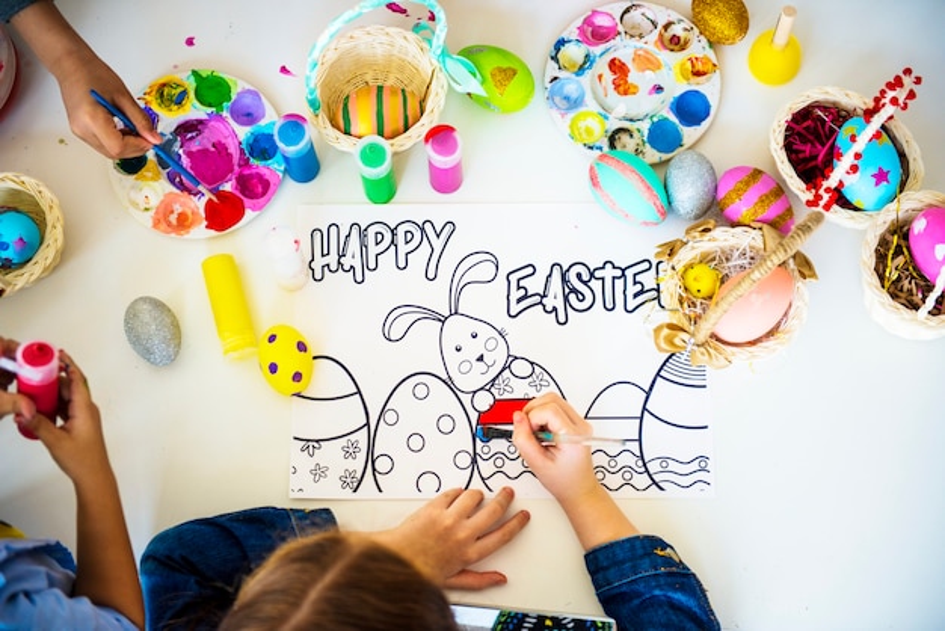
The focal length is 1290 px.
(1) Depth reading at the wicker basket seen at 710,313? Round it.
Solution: The wicker basket seen at 710,313 sits about 34 inches away.
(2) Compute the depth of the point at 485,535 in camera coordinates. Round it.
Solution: About 35 inches from the camera.
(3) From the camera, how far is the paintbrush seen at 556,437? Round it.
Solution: Close to 35 inches.
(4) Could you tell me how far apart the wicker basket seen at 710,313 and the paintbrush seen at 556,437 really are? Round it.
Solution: Just about 5 inches.
